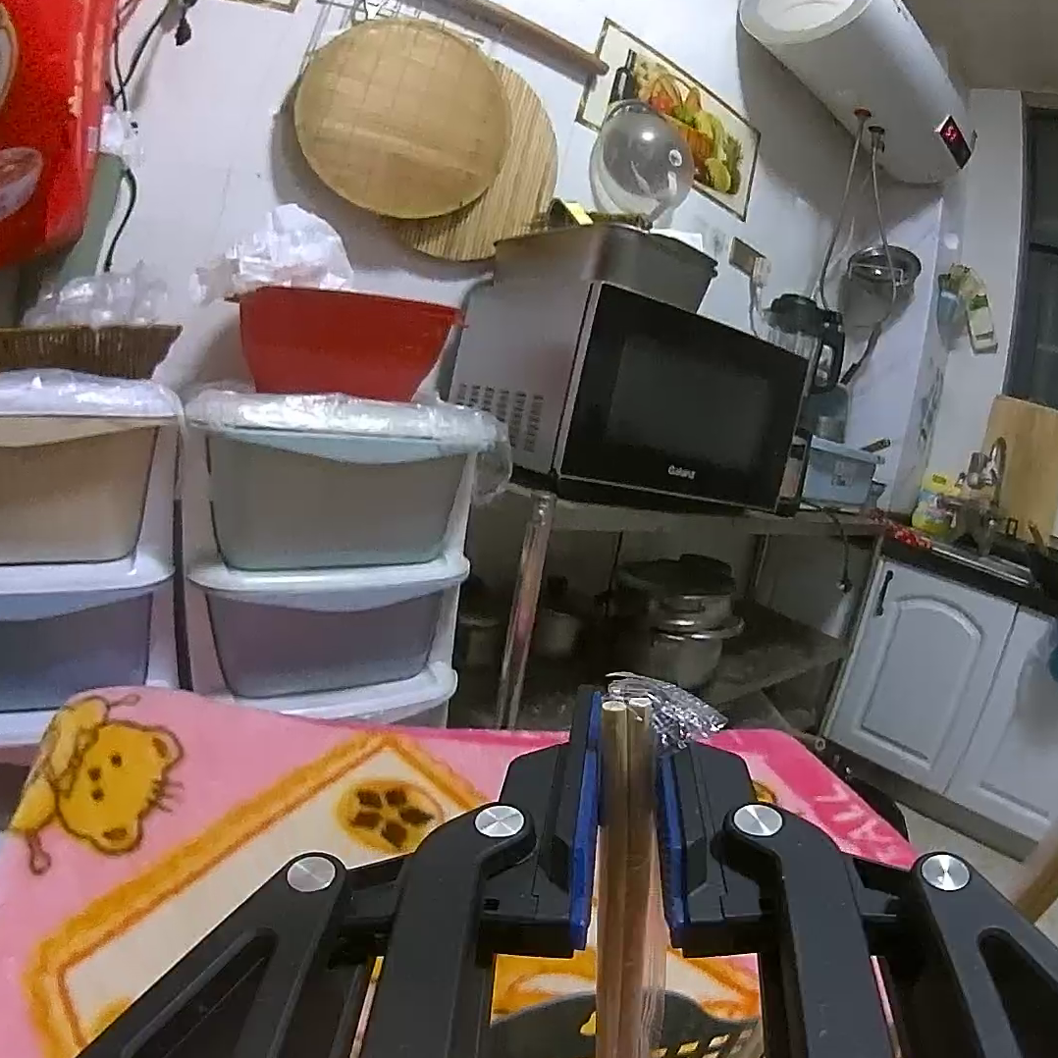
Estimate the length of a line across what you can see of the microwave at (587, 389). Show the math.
True span ~ 55.1 cm
Edge pixels: (456, 357), (792, 440)
Span in the image = sqrt((792 - 456)**2 + (440 - 357)**2) = 346 px
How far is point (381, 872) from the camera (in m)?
0.07
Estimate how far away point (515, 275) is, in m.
0.86
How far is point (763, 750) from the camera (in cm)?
67.7
